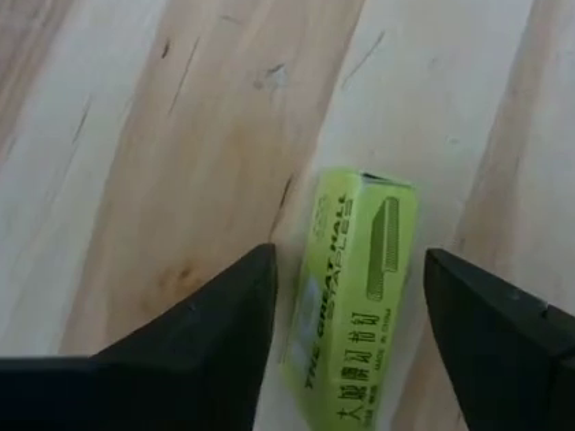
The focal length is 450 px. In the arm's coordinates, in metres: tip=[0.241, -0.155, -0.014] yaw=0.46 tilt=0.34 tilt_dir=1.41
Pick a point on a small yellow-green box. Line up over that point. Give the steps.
Small yellow-green box: at (356, 301)
Spot straight below the gripper: (351, 266)
Error right in the picture ≈ -0.006 m
Error up in the picture ≈ 0.000 m
Picture right, in the arm's axes = (cos(yaw), sin(yaw)) = (cos(0.46), sin(0.46)) = (0.896, 0.444)
Picture up, in the arm's axes = (-sin(yaw), cos(yaw)) = (-0.444, 0.896)
Move = error right * picture right + error up * picture up = -0.006 * (0.896, 0.444) + 0.000 * (-0.444, 0.896) = (-0.005, -0.003) m
New position = tip + move = (0.241, -0.155) + (-0.005, -0.003) = (0.236, -0.158) m
Length of the move = sqrt((-0.005)^2 + (-0.003)^2) = 0.006 m
Lined up to begin with (within 0.02 m)? 0.006 < 0.02, so yes
